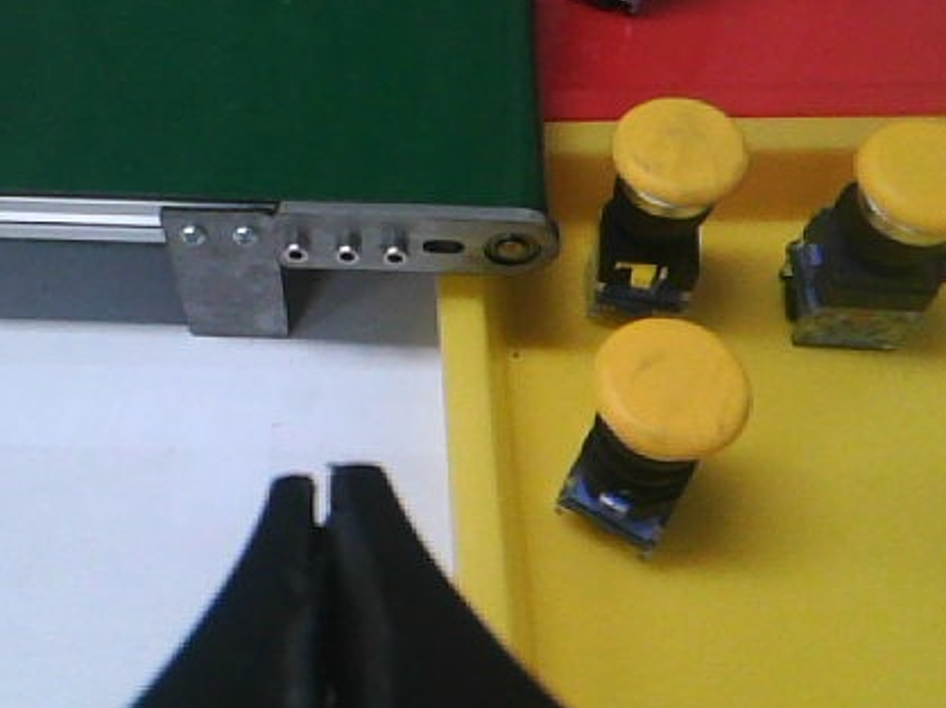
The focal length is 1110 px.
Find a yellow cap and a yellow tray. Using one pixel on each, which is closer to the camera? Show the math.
Yellow cap: pixel (675, 394), depth ≈ 27.1 cm
Yellow tray: pixel (827, 652), depth ≈ 30.8 cm
Depths: 27.1 < 30.8
Closer to the camera: yellow cap
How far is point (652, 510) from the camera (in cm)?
30.4
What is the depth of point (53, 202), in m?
0.323
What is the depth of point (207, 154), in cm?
32.7
